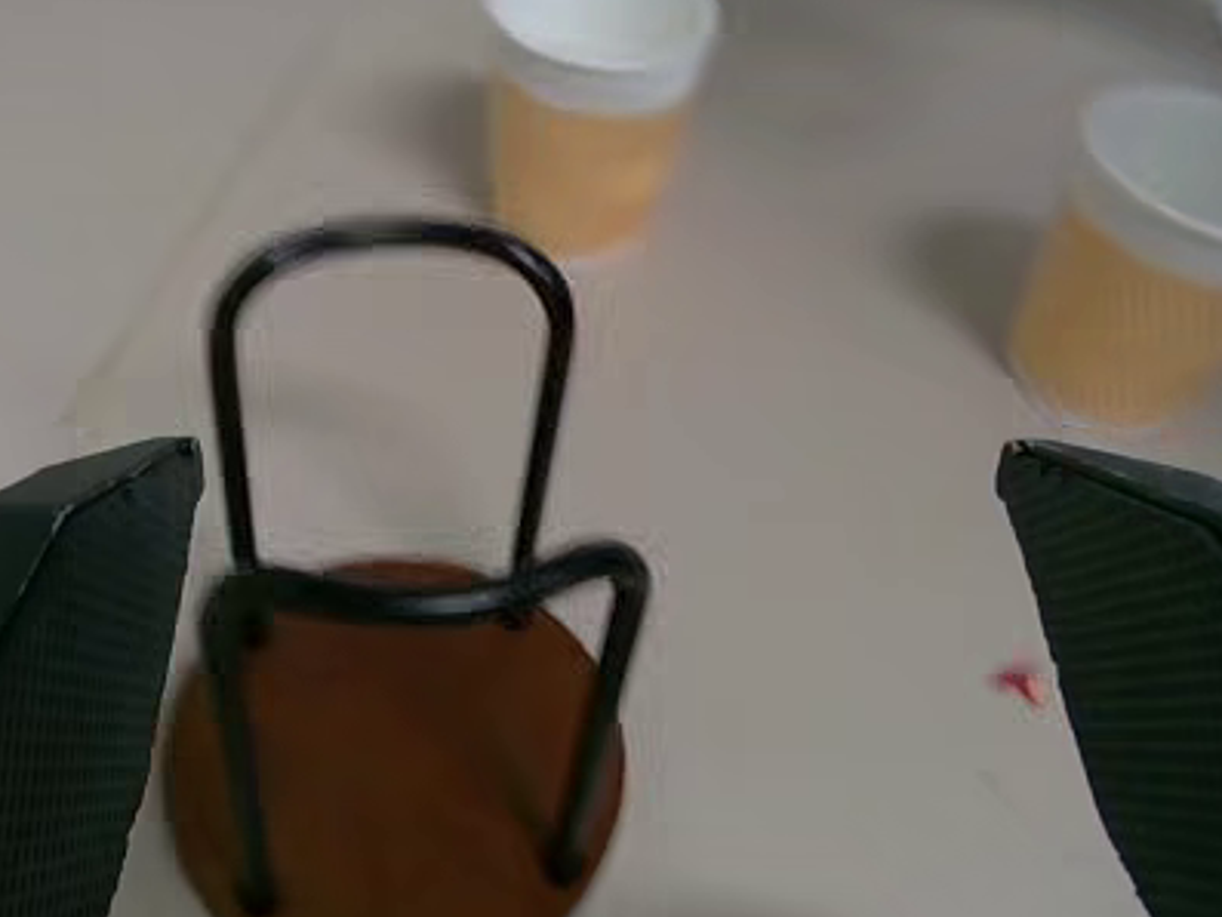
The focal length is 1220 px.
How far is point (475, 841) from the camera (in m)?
0.26
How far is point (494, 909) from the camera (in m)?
0.25
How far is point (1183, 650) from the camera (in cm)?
7.7
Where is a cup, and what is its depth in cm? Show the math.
Pixel: (604, 32)
Opposite edges: (491, 104), (691, 96)
Apparent size = sqrt((691 - 491)**2 + (104 - 96)**2) = 200 px
Real size ~ 6.0 cm
Distance from the camera = focal length * real size / apparent size = 1220 * 6.0 / 200 = 36.6 cm
